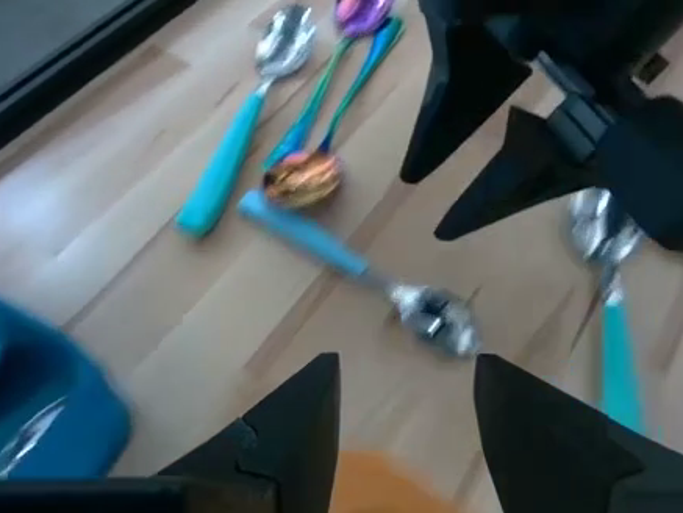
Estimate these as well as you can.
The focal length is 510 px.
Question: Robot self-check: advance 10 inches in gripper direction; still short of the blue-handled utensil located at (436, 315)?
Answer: no

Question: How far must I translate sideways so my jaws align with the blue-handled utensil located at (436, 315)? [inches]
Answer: My estimate is 1.1 inches right.

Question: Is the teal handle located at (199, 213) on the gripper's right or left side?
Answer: Left, no doubt.

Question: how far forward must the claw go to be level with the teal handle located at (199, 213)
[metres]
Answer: Approx. 0.184 metres.

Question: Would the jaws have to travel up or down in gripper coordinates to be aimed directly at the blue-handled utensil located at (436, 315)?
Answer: You'd move down.

